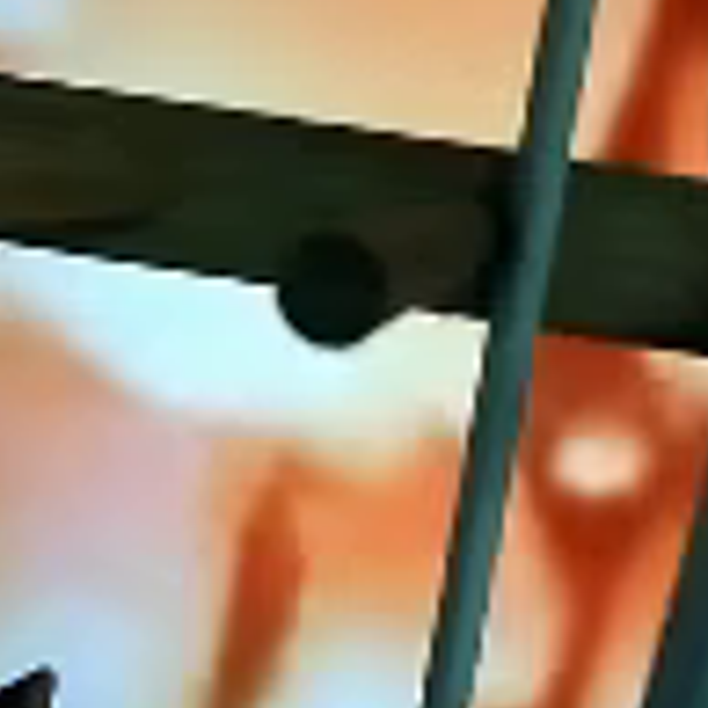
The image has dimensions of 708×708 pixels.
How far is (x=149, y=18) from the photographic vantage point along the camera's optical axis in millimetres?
223

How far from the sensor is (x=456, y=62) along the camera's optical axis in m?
0.215

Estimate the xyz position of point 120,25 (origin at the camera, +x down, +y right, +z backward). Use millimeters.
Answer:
(-41, -29, -224)

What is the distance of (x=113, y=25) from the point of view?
0.224 meters

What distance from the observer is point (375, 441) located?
22.0 cm

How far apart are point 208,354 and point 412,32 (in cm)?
4.8

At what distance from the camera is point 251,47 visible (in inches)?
8.67

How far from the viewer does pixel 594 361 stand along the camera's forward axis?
21.3 centimetres

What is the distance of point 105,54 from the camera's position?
22.4 cm

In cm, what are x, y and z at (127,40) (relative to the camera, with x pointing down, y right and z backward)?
(-3.9, -2.8, -22.4)

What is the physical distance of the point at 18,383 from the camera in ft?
0.756

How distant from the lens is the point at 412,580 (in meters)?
0.220

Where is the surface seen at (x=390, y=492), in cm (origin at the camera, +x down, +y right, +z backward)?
(1.7, 0.5, -22.0)
